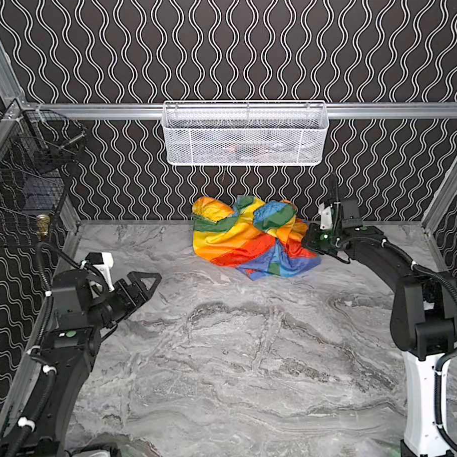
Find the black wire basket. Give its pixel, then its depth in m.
(15, 200), 0.945 m
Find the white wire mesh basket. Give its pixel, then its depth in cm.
(243, 135), 61.6 cm
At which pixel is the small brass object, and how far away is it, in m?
(43, 219), 0.825 m
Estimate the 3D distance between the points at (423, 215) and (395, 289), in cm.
75.3
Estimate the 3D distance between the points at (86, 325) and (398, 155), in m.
0.939
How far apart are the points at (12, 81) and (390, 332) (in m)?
0.999
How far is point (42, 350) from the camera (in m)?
0.578
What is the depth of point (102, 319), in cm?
69.6
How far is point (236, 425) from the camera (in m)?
0.839
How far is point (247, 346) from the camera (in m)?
0.952
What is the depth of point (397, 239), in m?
1.177
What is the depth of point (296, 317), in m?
1.006
